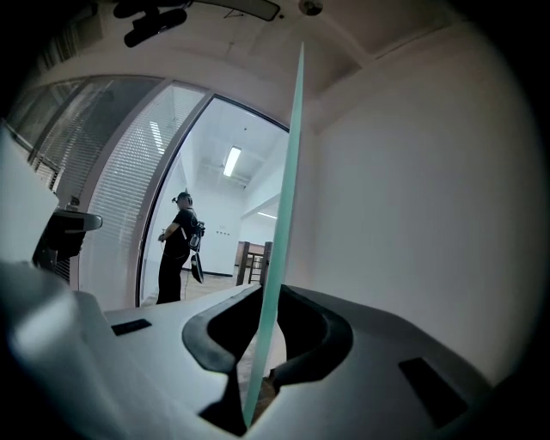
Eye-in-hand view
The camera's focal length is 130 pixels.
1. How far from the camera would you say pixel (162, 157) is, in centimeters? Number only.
61.3
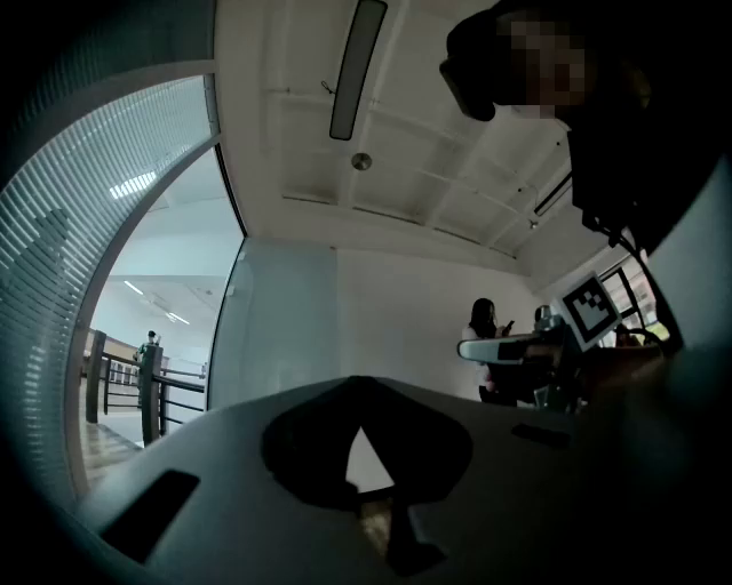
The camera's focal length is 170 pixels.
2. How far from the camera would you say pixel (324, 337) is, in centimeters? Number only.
123.3
